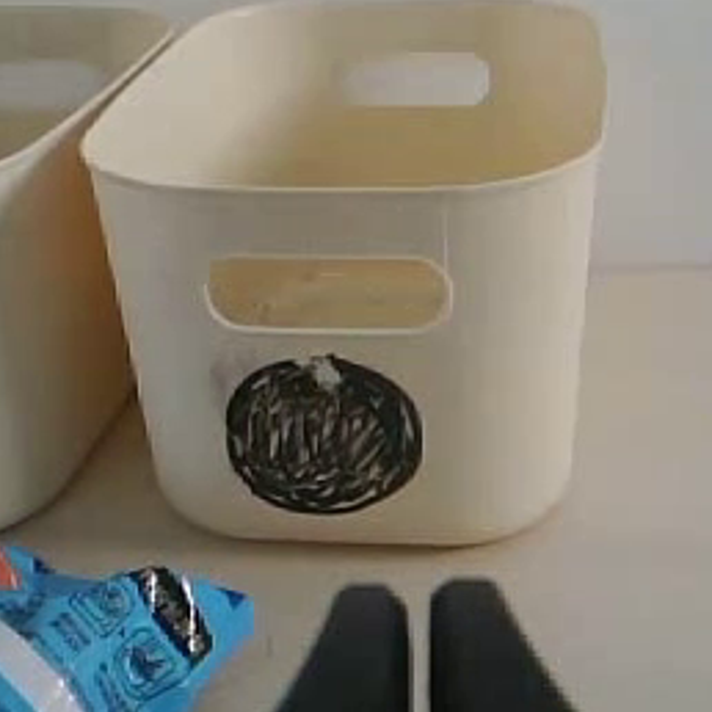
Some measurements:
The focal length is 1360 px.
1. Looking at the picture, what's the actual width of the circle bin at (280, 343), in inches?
About 6.2 inches.
